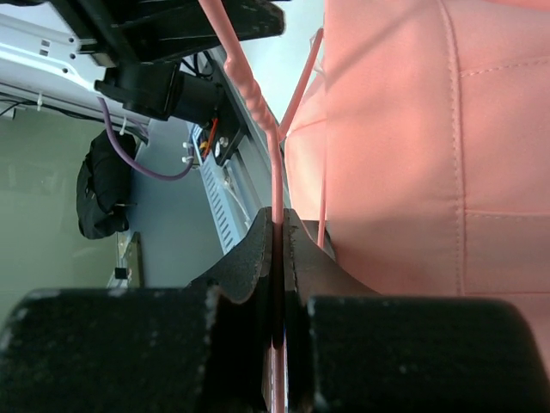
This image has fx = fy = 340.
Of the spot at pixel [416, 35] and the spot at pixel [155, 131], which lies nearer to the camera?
The spot at pixel [416, 35].
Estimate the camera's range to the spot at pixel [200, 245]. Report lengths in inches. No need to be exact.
20 inches.
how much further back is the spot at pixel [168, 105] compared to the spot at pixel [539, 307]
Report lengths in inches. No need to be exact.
13 inches.
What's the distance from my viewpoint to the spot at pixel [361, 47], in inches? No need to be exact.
4 inches.
